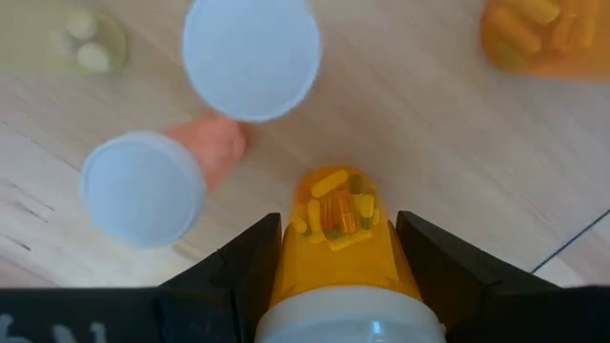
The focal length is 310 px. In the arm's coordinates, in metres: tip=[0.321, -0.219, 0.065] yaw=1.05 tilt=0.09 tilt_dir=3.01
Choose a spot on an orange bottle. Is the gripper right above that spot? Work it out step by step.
Orange bottle: pixel (335, 250)
Where the gripper would land: (338, 225)
Error right in the image ≈ -0.003 m
Error up in the image ≈ 0.009 m (as if seen from straight overhead; perspective puts the point's pixel below the landing spot)
Image right, in the arm's axes = (cos(yaw), sin(yaw)) = (cos(1.05), sin(1.05)) = (0.498, 0.867)
Image up, in the arm's axes = (-sin(yaw), cos(yaw)) = (-0.867, 0.498)
Move = error right × image right + error up × image up = -0.003 × (0.498, 0.867) + 0.009 × (-0.867, 0.498) = (-0.009, 0.002) m
Target = tip + move = (0.321, -0.219) + (-0.009, 0.002) = (0.312, -0.217) m
Length of the move = √((-0.009)² + 0.002²) = 0.009 m
Lined up (within 0.02 m)? 0.009 < 0.02, so yes
